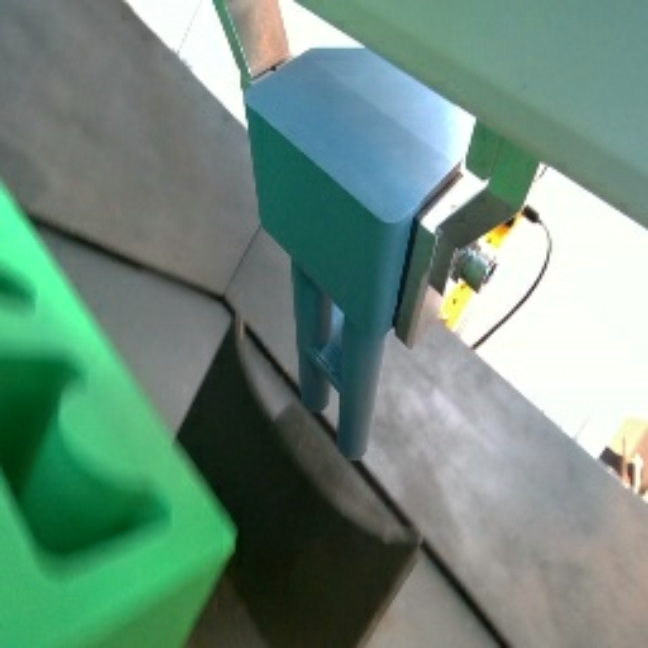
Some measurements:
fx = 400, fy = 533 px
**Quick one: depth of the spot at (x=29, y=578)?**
The depth is 7.8 centimeters.

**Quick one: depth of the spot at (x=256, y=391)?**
The depth is 19.6 centimeters.

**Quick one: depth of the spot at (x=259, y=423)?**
The depth is 19.0 centimeters.

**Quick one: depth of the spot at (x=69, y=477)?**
The depth is 11.0 centimeters.

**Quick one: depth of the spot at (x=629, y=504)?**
The depth is 39.6 centimeters.

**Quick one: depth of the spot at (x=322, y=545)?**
The depth is 16.9 centimeters.

